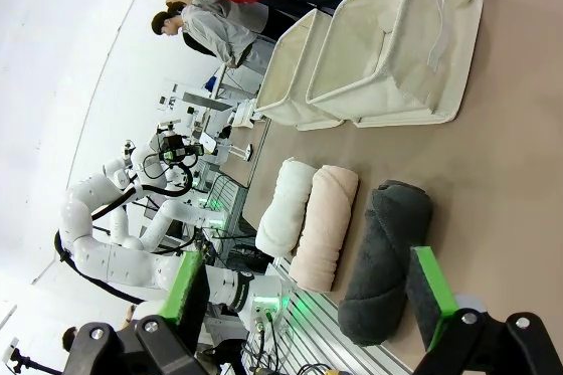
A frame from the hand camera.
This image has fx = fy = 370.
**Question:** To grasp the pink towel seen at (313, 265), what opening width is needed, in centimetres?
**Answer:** 6.9 centimetres

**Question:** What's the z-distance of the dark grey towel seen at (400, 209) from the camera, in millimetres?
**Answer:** 419 millimetres

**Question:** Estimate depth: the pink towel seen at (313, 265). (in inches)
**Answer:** 23.1 inches

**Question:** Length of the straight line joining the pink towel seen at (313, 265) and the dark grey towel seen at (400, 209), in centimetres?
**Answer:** 22.9 centimetres

